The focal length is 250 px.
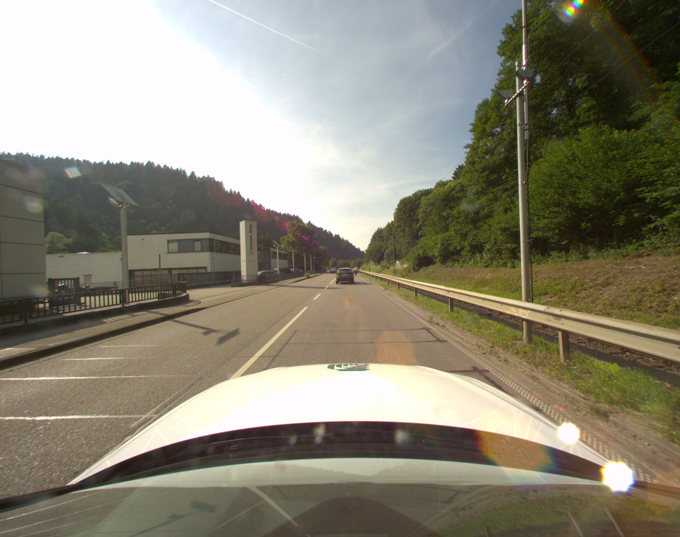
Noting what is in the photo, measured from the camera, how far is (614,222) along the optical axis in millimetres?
13644

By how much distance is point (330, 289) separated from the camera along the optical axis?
1826 centimetres

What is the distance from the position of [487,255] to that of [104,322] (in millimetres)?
27800

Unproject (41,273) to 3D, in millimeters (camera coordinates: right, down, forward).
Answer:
(-15760, 356, 13211)

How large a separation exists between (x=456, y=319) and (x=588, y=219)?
16531 millimetres

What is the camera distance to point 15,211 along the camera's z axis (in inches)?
484

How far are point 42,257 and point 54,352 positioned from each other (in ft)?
44.1

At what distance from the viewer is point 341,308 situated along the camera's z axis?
9394 mm

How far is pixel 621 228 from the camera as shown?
13.6m

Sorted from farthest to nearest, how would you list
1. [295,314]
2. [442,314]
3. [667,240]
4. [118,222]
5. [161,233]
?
1. [161,233]
2. [667,240]
3. [118,222]
4. [295,314]
5. [442,314]

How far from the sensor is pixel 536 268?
17421 mm

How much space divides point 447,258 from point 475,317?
31.9 meters

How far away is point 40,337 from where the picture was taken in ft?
18.6

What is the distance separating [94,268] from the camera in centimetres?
2997

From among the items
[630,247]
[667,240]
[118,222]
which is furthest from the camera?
[630,247]

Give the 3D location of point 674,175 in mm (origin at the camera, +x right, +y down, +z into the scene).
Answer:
(13425, -3690, 10360)

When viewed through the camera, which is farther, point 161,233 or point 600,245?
point 161,233

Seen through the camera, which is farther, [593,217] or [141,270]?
[141,270]

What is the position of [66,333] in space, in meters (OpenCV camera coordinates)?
(-6.39, 1.52, 5.85)

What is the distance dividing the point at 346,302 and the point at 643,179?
47.7ft

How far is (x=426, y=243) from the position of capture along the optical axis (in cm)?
3908

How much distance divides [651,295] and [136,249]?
4147 cm
